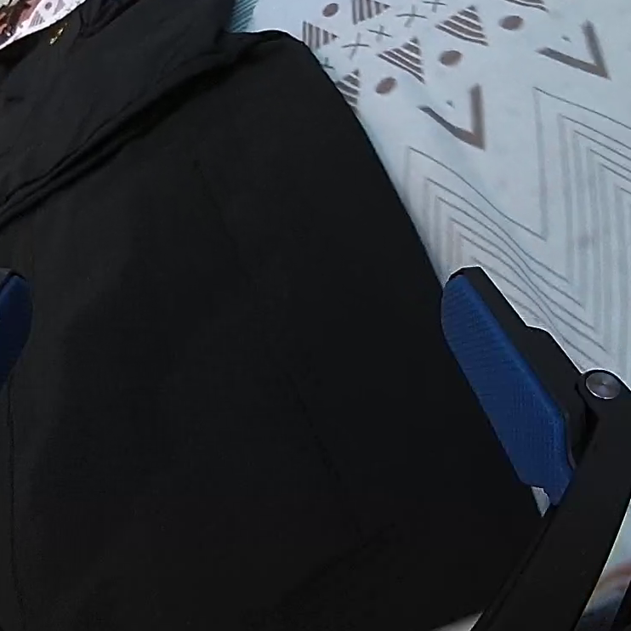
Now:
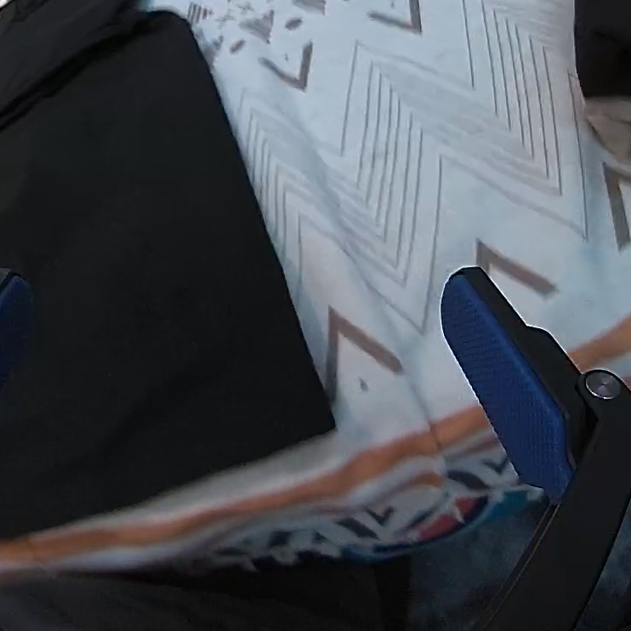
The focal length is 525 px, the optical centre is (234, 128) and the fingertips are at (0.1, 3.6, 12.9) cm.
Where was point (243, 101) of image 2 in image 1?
[410, 163]
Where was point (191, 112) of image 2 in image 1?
[347, 177]
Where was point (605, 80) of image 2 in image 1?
out of view
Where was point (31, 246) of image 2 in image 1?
[141, 332]
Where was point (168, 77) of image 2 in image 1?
[300, 124]
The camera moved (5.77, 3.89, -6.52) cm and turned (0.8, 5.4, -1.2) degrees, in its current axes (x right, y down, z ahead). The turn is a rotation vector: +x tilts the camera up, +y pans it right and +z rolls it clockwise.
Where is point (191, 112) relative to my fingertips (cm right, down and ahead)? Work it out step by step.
Same point in image 1: (347, 177)
Lens distortion: small
Corrected for the turn = (347, 177) rotated by (-0.8, -5.4, 1.2) degrees = (295, 185)
Parallax in x = 295 - 191 = 104 px
Pixels from centre = 295 - 234 = 61 px
Depth = (focal length * move right - pixels from centre * move ahead) / parallax = (525 * 5.77 - 61 * (-6.52)) / 104 = (3029.25 - (-397.72)) / 104 = 3426.97 / 104 = 33.0 cm
Right of the camera = (x - centre x) * depth / focal length = (191 - 234) * 33.0 / 525 = -2.7 cm
Down from the camera = (y - centre y) * depth / focal length = (112 - 128) * 33.0 / 525 = -1.0 cm
Offset = (right, down, depth) - fingertips = (-2.7, -1.0, 33.0) - (0.1, 3.6, 12.9) = (-2.8, -4.6, 20.1) cm
Between the fingers? no
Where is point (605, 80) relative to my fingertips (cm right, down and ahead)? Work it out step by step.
Same point in image 1: out of view, so can't triangulate
Depth: about 17.3 cm
Right of the camera: about 15.1 cm
Down from the camera: about -1.9 cm
Offset = (right, down, depth) - fingertips = (15.1, -1.9, 17.3) - (0.1, 3.6, 12.9) = (15.0, -5.5, 4.4) cm
Between the fingers? no
